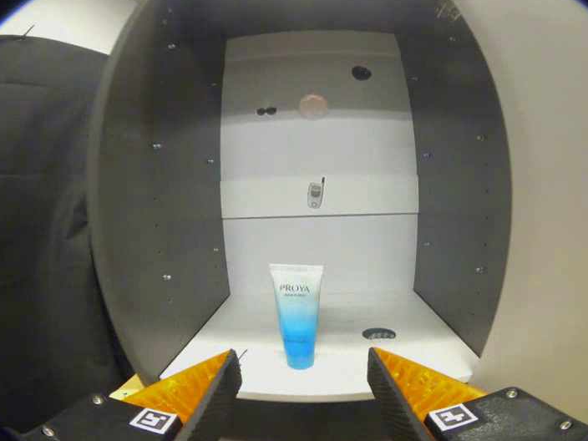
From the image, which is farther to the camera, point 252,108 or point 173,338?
point 252,108

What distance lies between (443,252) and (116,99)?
44.0 cm

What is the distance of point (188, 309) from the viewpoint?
12.57 inches

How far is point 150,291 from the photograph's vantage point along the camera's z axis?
0.246m

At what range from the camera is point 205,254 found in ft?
1.294

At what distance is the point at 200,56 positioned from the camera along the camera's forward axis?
35.1cm

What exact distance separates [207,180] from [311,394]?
0.364 metres

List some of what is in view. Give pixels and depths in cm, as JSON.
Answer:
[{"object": "tube", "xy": [296, 316], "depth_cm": 24.1}, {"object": "cabinet", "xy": [159, 178], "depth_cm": 27.8}, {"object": "small silvery gadget", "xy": [315, 195], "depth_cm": 45.7}]

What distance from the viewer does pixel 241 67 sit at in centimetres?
45.9

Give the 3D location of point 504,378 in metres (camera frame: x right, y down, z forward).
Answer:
(0.176, 0.149, 0.139)

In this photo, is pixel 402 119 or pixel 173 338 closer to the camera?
pixel 173 338

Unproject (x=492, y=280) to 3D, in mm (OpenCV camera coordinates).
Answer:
(195, 64, 212)

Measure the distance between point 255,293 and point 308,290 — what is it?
0.264 metres

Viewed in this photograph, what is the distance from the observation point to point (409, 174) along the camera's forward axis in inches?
17.23

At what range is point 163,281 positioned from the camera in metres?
0.274

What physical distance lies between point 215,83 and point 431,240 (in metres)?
0.483

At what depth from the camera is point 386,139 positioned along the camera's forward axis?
17.34 inches

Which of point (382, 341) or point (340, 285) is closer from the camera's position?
point (382, 341)
